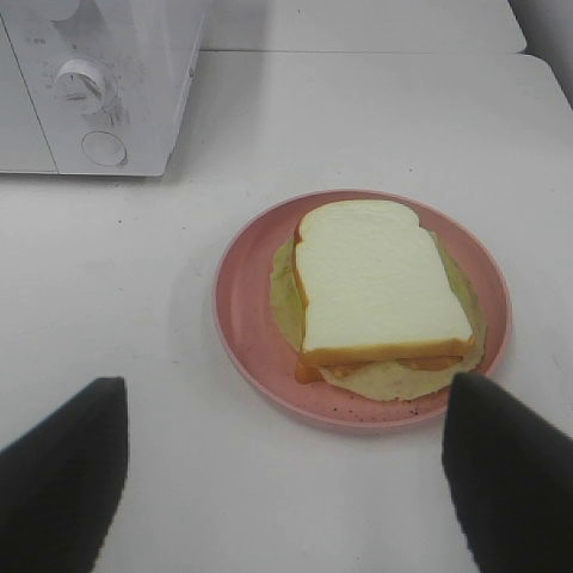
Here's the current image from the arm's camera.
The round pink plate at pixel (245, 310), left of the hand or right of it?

Left for the round pink plate at pixel (245, 310).

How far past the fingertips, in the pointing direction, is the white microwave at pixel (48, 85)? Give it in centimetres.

Approx. 38.1 cm.

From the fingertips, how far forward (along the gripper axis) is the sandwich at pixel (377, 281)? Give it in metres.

0.270 m in the pointing direction.

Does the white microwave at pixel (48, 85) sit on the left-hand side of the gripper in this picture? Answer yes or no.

yes

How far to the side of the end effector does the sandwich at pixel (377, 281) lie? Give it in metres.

0.068 m right or so.

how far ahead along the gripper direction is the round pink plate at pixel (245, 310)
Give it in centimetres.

29.7 cm forward.

